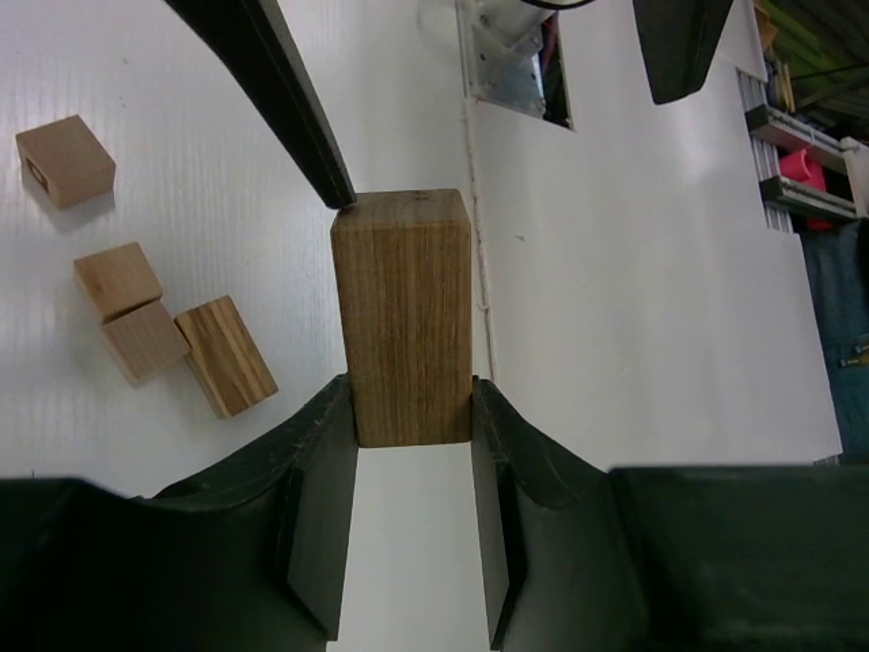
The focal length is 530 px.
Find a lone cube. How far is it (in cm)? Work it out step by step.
Position in the image: (63, 162)
Endpoints: (32, 175), (103, 148)
Apparent span = √((103 - 32)² + (175 - 148)²) = 76 px
Actual span ≈ 3.5 cm
Distance = focal length · actual span / apparent span = 530 · 3.5 / 76 = 24.4 cm
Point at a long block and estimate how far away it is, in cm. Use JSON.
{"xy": [403, 313], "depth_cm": 12.1}
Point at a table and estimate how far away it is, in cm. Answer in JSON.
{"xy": [652, 341], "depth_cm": 52.6}
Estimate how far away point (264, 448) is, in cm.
9.4
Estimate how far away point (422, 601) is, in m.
0.346
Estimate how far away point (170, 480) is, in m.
0.280
